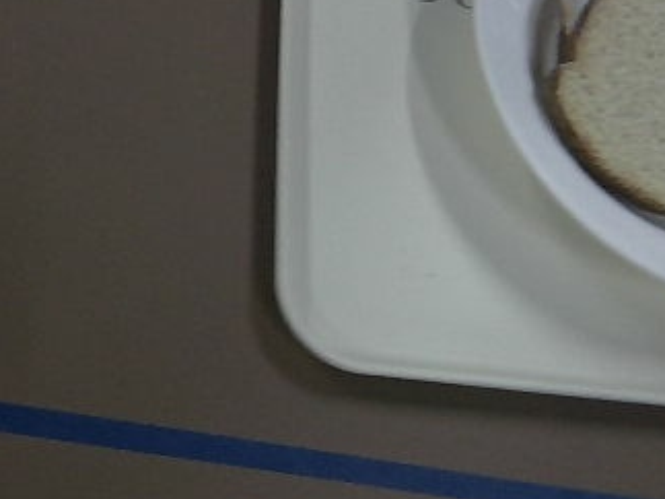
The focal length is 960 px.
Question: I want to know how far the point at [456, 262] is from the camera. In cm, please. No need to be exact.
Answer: 39cm

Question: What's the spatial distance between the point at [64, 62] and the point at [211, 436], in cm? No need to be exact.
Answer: 16cm

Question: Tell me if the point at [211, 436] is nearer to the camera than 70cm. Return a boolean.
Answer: True

